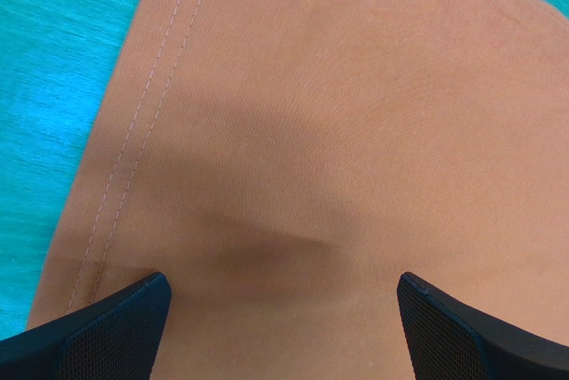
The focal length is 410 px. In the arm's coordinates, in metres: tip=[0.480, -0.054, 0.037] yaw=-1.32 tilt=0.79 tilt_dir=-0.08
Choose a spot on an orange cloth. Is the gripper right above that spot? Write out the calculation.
Orange cloth: at (341, 143)
Spot straight below the gripper: (270, 272)
Gap right in the image ≈ 0.030 m
Gap up in the image ≈ 0.051 m
Image right, in the arm's axes = (cos(yaw), sin(yaw)) = (cos(-1.32), sin(-1.32)) = (0.248, -0.969)
Image up, in the arm's axes = (-sin(yaw), cos(yaw)) = (0.969, 0.248)
Move = gap right × image right + gap up × image up = 0.030 × (0.248, -0.969) + 0.051 × (0.969, 0.248) = (0.057, -0.016) m
Target = tip + move = (0.480, -0.054) + (0.057, -0.016) = (0.537, -0.070) m
Length of the move = √(0.057² + (-0.016)²) = 0.059 m
Lined up (within 0.02 m)? 0.059 ≥ 0.02, so no
